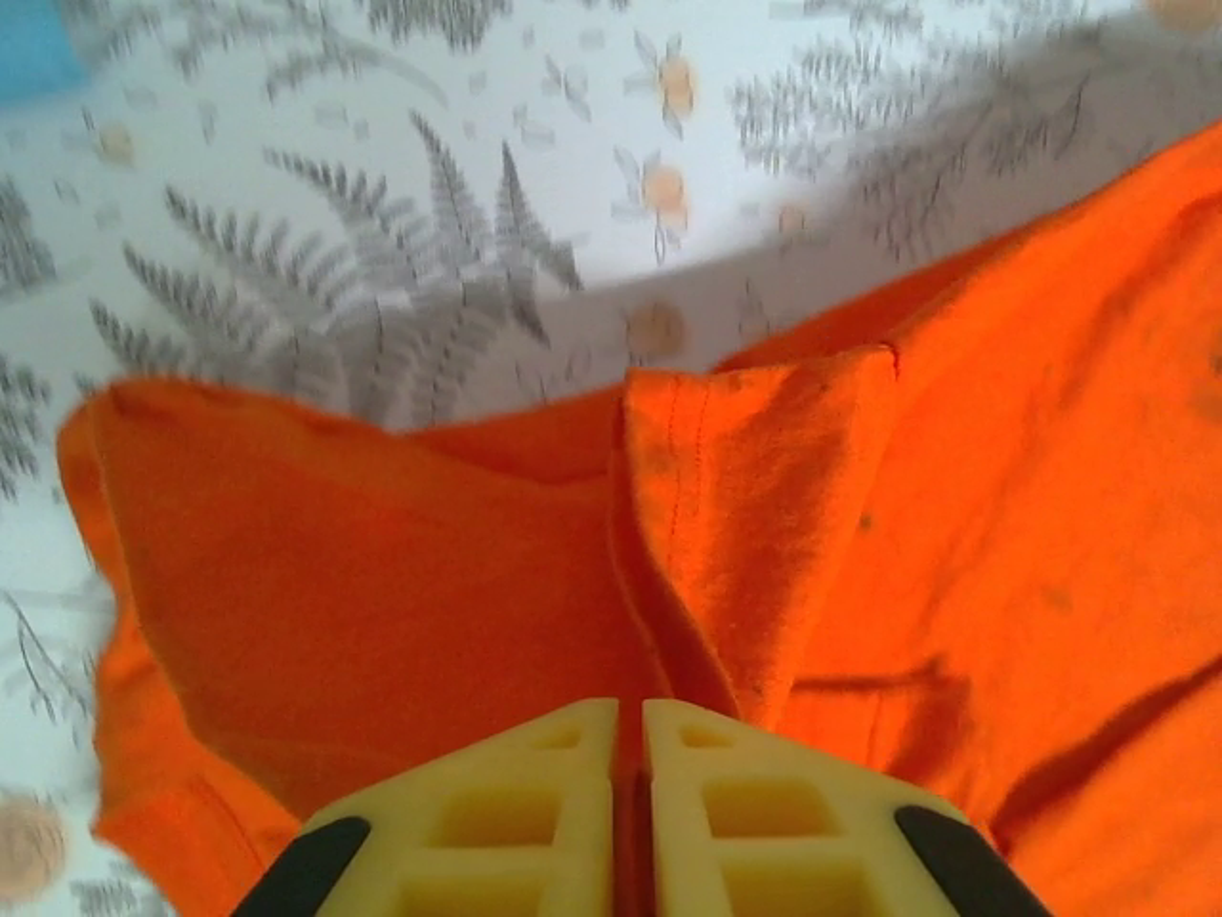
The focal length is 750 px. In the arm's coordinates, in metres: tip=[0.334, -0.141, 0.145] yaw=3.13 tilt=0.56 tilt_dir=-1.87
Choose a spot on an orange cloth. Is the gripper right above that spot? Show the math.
Orange cloth: pixel (913, 539)
Spot straight below the gripper: (558, 620)
Gap right in the image ≈ 0.115 m
Gap up in the image ≈ 0.018 m
Image right, in the arm's axes = (cos(yaw), sin(yaw)) = (cos(3.13), sin(3.13)) = (-1.000, 0.012)
Image up, in the arm's axes = (-sin(yaw), cos(yaw)) = (-0.012, -1.000)
Move = gap right · image right + gap up · image up = 0.115 · (-1.000, 0.012) + 0.018 · (-0.012, -1.000) = (-0.115, -0.017) m
New position = tip + move = (0.334, -0.141) + (-0.115, -0.017) = (0.219, -0.158) m
Length of the move = √((-0.115)² + (-0.017)²) = 0.116 m
Lined up (within 0.02 m)? 0.116 ≥ 0.02, so no
